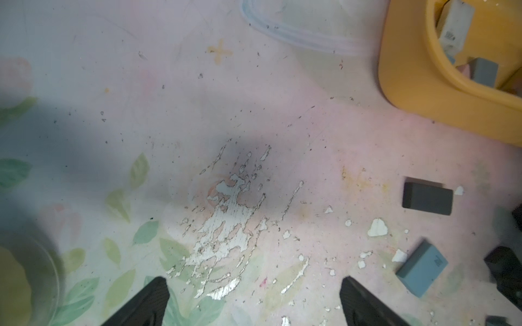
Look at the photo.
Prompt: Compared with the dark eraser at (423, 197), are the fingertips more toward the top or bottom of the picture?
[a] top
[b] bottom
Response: [b] bottom

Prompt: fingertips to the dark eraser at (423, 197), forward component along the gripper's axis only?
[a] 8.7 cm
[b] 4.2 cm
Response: [a] 8.7 cm

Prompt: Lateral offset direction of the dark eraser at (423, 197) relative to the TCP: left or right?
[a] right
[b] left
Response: [a] right

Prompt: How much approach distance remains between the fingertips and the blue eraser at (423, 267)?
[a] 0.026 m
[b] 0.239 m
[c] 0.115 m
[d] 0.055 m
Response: [d] 0.055 m

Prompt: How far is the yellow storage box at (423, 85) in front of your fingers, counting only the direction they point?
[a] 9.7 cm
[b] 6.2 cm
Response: [a] 9.7 cm

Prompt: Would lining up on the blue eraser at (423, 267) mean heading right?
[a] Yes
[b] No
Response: [a] Yes

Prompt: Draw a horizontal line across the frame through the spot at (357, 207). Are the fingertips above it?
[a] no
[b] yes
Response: [a] no

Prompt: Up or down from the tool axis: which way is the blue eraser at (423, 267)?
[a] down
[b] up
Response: [a] down

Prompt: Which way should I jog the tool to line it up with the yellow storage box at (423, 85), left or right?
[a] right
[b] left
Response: [a] right

